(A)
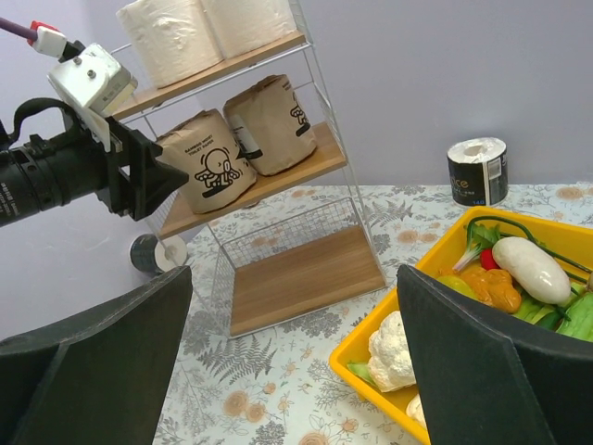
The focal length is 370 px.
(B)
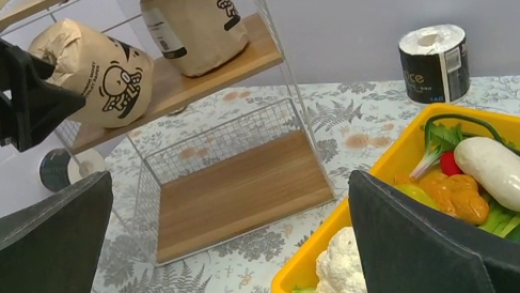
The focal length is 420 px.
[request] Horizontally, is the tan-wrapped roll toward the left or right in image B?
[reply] Left
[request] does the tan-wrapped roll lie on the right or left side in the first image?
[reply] Left
